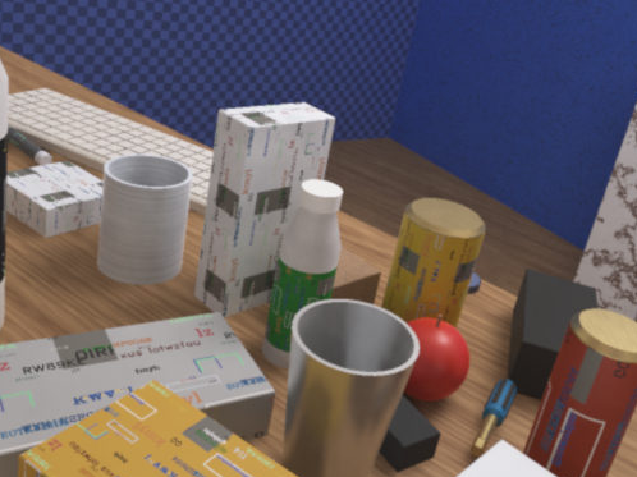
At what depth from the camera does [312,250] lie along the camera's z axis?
52.7 cm

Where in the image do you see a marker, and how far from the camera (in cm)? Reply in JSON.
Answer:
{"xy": [28, 147], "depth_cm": 82.5}

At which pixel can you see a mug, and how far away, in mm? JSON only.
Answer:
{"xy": [143, 219], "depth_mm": 613}

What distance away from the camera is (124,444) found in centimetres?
37.4

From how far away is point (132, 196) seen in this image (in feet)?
1.980

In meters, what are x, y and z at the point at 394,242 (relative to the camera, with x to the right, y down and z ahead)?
(0.084, 0.004, 0.801)

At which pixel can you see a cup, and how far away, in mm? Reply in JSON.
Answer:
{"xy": [340, 399], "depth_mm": 403}

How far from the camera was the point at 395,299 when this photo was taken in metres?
0.596

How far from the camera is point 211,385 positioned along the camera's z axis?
0.482 m

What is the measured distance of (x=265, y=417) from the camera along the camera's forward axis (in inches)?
19.45

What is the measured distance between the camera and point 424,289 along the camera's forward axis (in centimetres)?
57.7

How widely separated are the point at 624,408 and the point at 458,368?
13.3cm

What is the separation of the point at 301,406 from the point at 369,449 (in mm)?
49

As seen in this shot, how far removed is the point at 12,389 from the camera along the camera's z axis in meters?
0.450

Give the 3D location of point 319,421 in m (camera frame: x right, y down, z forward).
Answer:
(0.001, 0.101, 0.415)
